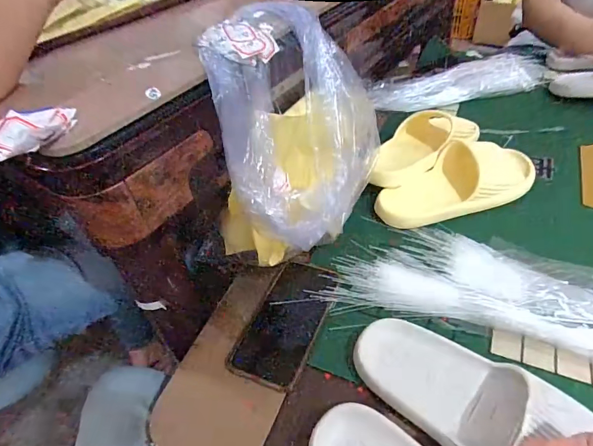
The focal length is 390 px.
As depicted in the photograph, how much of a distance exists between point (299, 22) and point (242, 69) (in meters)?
0.122

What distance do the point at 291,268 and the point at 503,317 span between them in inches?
10.11

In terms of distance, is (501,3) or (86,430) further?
(501,3)

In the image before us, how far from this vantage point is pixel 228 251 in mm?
545

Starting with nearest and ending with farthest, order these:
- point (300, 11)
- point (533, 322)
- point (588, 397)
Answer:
point (588, 397) < point (533, 322) < point (300, 11)

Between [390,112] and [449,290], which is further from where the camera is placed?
[390,112]

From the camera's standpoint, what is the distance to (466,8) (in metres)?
2.403

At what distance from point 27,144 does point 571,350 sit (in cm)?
54.3

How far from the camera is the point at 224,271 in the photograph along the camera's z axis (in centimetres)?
53.6

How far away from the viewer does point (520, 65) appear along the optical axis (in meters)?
0.801

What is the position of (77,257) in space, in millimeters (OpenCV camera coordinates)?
(-313, 50, 571)

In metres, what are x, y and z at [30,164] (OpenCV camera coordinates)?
(-0.223, -0.049, 0.335)

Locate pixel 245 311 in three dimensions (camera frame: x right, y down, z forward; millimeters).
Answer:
(-64, 111, 495)

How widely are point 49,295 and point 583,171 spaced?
820 millimetres

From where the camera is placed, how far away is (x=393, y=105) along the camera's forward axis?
0.808 metres

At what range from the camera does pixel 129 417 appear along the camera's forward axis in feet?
1.526

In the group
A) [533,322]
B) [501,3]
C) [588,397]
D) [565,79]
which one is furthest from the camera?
[501,3]

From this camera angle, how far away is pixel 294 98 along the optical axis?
503mm

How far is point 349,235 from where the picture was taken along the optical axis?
55.6cm

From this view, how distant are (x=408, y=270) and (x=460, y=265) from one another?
0.064 meters

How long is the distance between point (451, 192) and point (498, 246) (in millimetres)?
129

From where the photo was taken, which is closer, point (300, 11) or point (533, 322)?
point (533, 322)

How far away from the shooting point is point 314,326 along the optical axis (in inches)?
18.07
